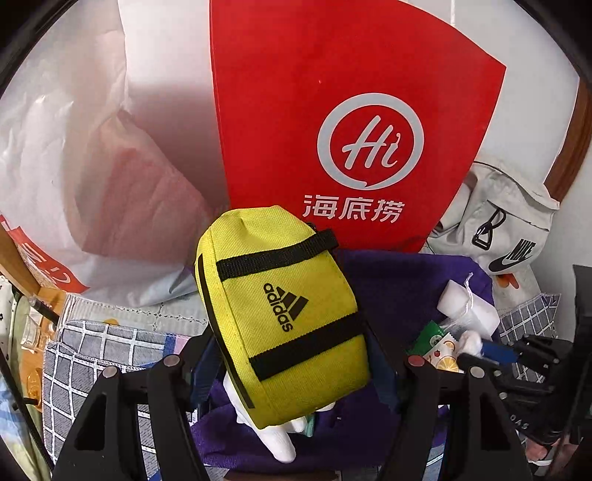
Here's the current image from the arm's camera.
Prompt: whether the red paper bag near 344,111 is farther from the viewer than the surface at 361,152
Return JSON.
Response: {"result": false}

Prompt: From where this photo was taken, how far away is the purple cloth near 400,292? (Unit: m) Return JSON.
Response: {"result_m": 0.244}

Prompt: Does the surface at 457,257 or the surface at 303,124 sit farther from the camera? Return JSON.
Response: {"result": "surface at 457,257"}

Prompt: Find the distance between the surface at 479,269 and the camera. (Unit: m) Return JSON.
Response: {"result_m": 0.234}

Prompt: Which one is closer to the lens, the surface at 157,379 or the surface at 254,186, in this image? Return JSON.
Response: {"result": "surface at 157,379"}

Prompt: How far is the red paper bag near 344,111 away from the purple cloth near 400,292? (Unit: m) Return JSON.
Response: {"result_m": 0.204}

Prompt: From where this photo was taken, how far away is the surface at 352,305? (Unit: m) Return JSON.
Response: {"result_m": 0.105}

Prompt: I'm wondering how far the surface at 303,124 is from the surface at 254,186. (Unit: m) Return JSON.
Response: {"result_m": 0.067}

